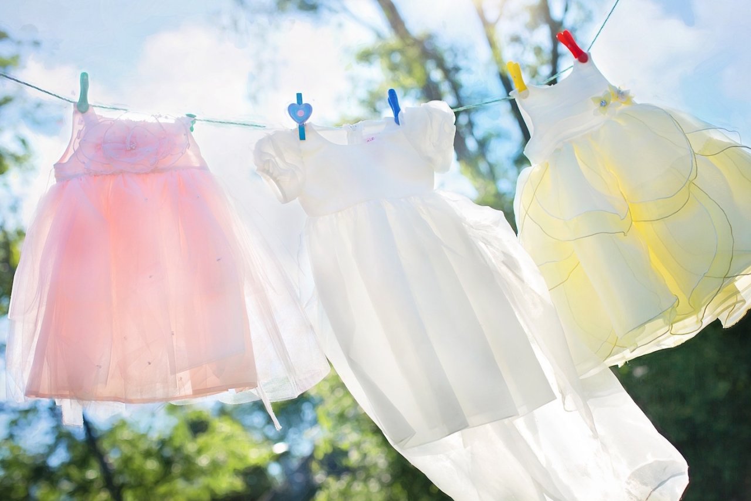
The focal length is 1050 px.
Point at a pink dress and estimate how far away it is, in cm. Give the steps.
Position in the image: (149, 281)
Edges: (51, 187), (268, 407)
Span in pixels = √((268 − 51)² + (407 − 187)²) = 309 px
True span ≈ 30.7 cm
Depth = focal length × true span ÷ span in pixels = 1050 × 30.7 ÷ 309 = 104.3 cm
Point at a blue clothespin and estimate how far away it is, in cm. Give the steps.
Position in the image: (300, 114)
Edges: (299, 93), (302, 140)
Span in pixels = √((302 − 299)² + (140 − 93)²) = 47 px
True span ≈ 5.0 cm
Depth = focal length × true span ÷ span in pixels = 1050 × 5.0 ÷ 47 = 111.7 cm
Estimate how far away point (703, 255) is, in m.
1.051
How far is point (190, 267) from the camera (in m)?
1.035
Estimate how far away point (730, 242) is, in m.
1.047
